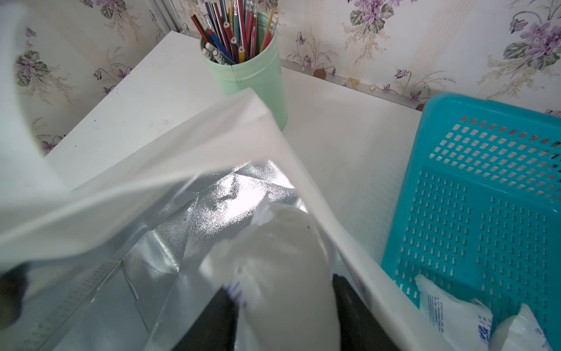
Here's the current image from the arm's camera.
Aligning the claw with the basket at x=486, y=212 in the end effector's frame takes 29.7 cm to the right and 8.8 cm down.
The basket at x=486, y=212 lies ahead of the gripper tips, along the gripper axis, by 17.4 cm.
